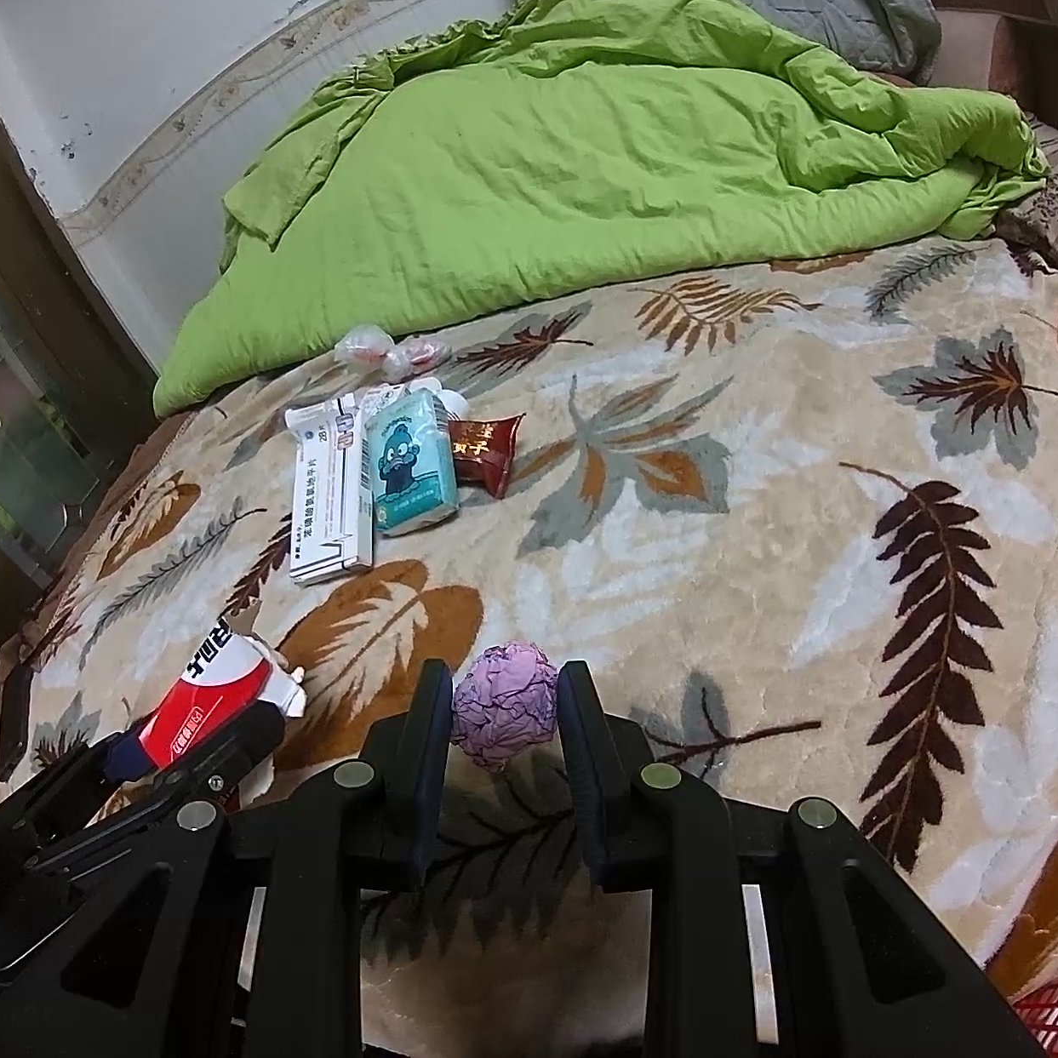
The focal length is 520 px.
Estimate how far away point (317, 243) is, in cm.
55.1
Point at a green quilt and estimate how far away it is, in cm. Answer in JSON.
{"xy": [634, 126], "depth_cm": 45.2}
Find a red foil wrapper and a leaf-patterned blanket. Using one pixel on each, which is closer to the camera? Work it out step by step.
Red foil wrapper: pixel (483, 445), depth ≈ 30.0 cm
Leaf-patterned blanket: pixel (856, 525), depth ≈ 19.2 cm
Comparison: 19.2 < 30.0
Closer: leaf-patterned blanket
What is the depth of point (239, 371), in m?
0.622
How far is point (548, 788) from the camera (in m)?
0.170
